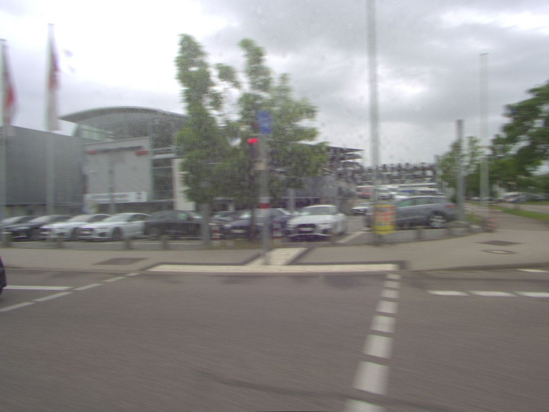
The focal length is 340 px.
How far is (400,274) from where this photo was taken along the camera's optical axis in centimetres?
692

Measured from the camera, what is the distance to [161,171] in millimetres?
42176

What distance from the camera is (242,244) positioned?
11146 mm

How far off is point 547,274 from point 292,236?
8.07 m

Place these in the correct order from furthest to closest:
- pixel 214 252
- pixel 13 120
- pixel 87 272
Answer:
1. pixel 13 120
2. pixel 214 252
3. pixel 87 272

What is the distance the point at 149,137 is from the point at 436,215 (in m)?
29.6

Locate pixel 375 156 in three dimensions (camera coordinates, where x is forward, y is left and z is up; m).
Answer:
(10.33, -3.15, 1.48)

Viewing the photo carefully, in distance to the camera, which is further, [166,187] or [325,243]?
[166,187]

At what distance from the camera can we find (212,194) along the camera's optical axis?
36.3ft

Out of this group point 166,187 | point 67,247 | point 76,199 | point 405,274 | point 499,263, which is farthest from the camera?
point 76,199

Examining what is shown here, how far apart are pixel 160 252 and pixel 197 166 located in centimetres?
299

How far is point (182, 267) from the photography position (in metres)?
8.76

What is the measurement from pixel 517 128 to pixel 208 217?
64.3 ft

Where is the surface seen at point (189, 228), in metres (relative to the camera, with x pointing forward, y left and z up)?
(16.42, 4.05, -1.04)

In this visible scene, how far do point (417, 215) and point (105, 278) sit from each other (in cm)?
1387

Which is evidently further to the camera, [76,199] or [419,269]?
[76,199]

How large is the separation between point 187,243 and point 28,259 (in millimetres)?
5191

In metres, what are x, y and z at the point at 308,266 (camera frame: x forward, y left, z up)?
(8.15, -0.85, -1.41)

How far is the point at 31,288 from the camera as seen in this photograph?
713 cm

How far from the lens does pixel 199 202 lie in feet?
38.4

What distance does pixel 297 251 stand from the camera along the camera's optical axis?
32.8 ft

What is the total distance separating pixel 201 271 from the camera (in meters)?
8.24

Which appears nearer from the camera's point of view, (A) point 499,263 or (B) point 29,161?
(A) point 499,263
